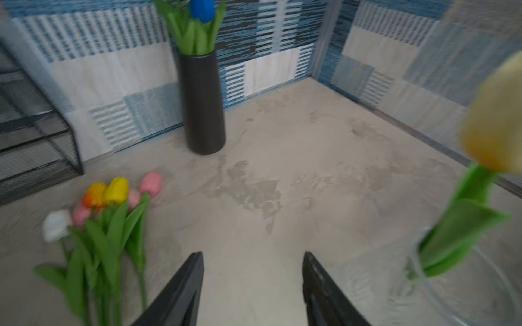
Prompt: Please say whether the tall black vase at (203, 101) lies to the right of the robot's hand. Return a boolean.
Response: False

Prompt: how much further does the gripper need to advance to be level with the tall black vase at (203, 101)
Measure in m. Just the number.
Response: 0.299

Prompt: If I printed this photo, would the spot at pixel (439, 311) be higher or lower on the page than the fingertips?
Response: Lower

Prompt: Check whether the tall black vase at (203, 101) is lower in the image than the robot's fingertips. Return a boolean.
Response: False

